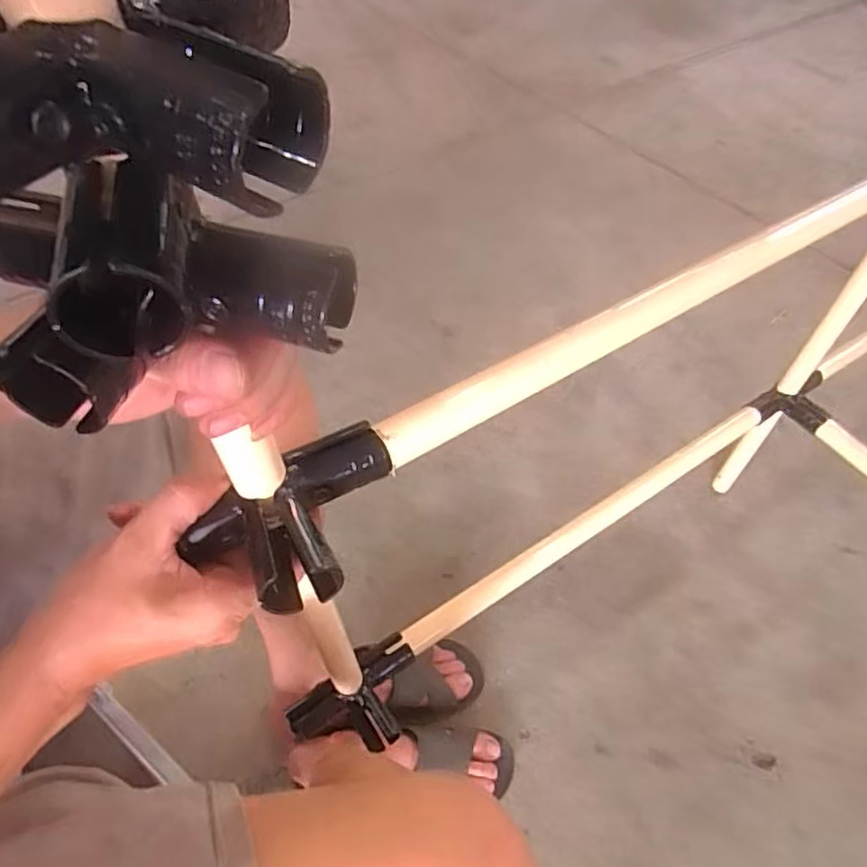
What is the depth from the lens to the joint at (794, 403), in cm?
85.8
